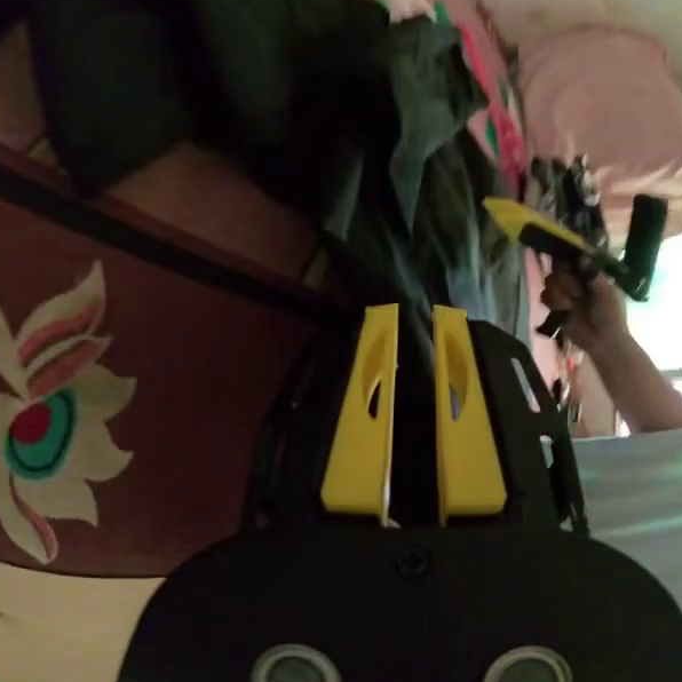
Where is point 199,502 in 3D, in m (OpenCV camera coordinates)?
(-0.100, 0.108, 0.199)

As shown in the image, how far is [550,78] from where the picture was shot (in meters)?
1.02

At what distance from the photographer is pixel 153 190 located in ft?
0.60

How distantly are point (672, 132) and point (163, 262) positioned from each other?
1.84 meters

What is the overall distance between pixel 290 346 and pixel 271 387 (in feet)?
0.12

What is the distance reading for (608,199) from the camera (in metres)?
1.01

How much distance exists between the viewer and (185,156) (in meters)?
0.19

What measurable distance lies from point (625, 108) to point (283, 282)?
68.51 inches

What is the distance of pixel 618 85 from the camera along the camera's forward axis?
810mm

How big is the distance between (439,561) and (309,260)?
25.0 centimetres

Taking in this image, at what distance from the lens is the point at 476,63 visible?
29.21 inches

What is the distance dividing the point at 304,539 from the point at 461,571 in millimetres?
29

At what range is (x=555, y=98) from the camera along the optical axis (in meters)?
1.02

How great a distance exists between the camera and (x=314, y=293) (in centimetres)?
27.1

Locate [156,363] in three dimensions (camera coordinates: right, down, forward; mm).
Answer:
(-116, 15, 188)

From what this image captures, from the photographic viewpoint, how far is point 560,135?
1038 millimetres

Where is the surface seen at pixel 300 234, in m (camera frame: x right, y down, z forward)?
(-0.036, -0.088, 0.264)
